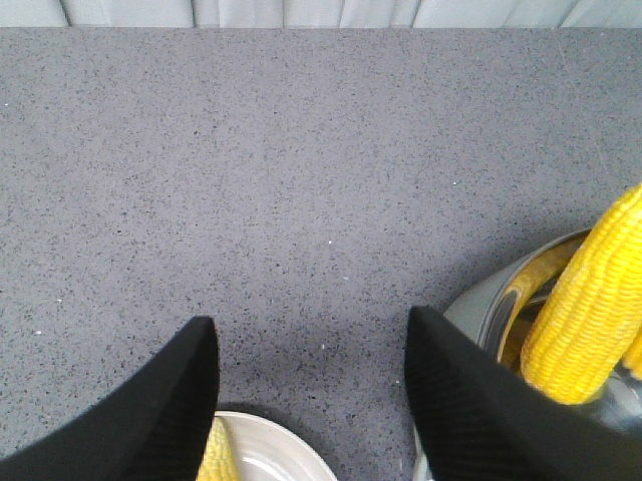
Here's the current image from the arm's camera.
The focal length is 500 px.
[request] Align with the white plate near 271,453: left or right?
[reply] left
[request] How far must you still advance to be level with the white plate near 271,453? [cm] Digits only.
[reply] 17.2
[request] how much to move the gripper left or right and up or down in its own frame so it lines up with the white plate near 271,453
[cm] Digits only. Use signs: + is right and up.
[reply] -2.4, -21.7
